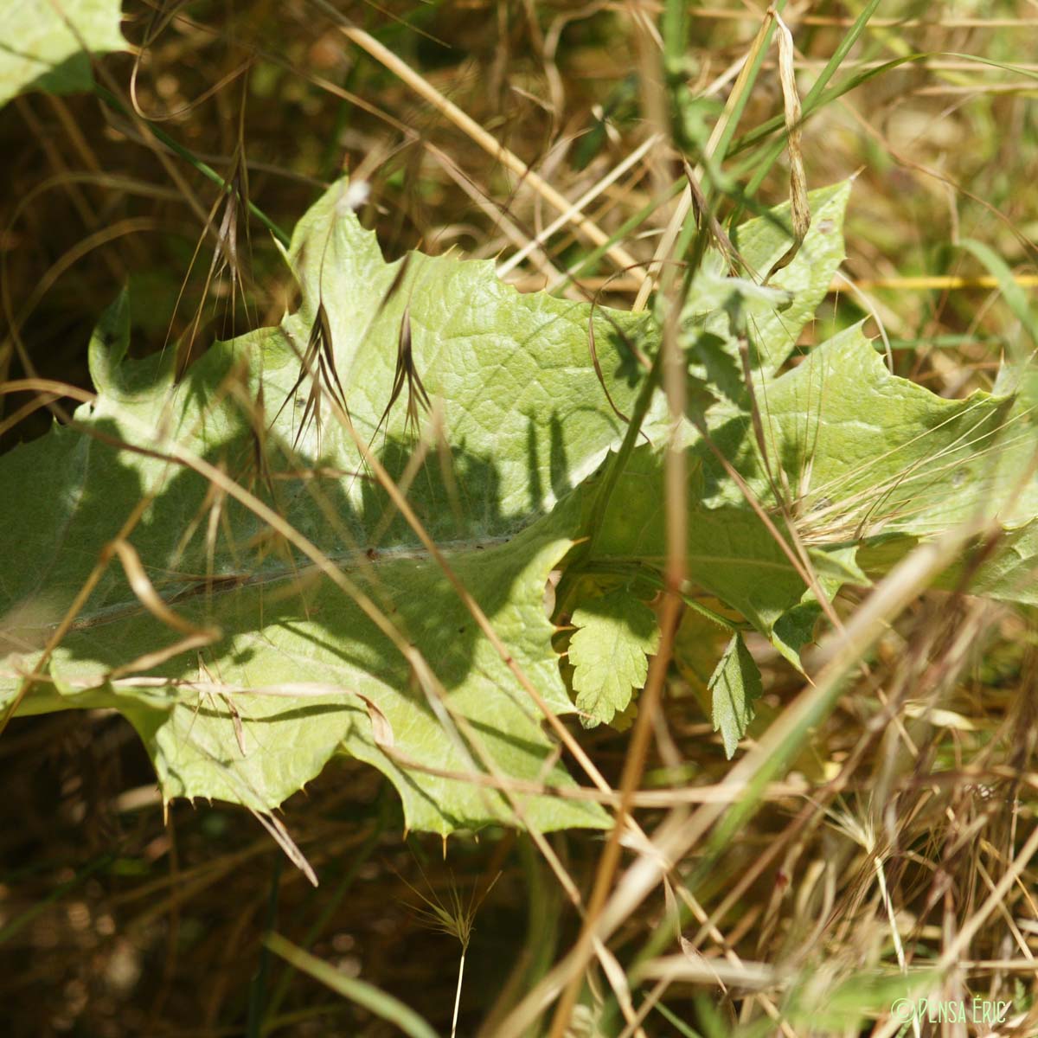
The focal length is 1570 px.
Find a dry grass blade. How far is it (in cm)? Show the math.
Pixel: (791, 144)
Edge pixels: (772, 9), (791, 261)
Size in pixels = sqrt((791 - 772)**2 + (261 - 9)**2) = 253 px
True size ~ 4.7 cm
Distance from the camera = focal length * true size / size in pixels = 1570 * 4.7 / 253 = 29.2 cm
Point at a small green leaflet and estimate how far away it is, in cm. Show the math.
Pixel: (611, 654)
Edge pixels: (592, 727), (626, 591)
Size in pixels = sqrt((626 - 592)**2 + (727 - 591)**2) = 140 px
True size ~ 2.7 cm
Distance from the camera = focal length * true size / size in pixels = 1570 * 2.7 / 140 = 30.3 cm
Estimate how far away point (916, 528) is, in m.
0.307
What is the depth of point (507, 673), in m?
0.288
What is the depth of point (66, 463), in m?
0.340
